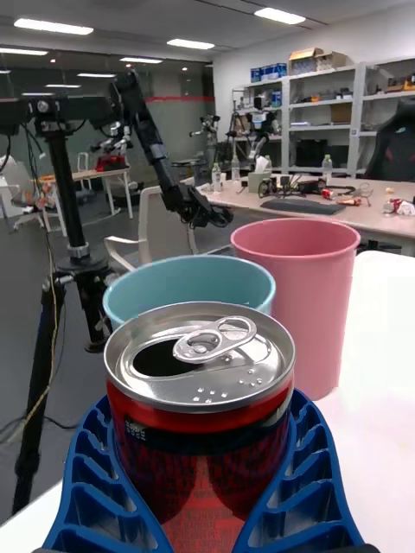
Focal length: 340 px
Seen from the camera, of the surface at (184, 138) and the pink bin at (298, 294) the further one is the surface at (184, 138).
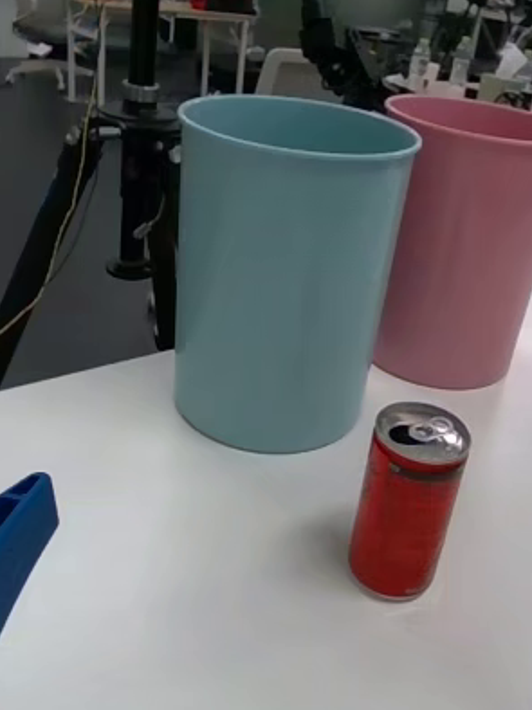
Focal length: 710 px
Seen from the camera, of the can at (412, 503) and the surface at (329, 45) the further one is the surface at (329, 45).
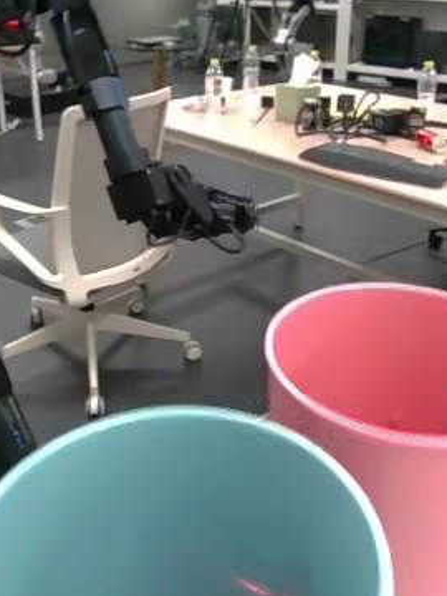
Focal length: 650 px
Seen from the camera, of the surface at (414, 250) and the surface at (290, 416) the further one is the surface at (414, 250).
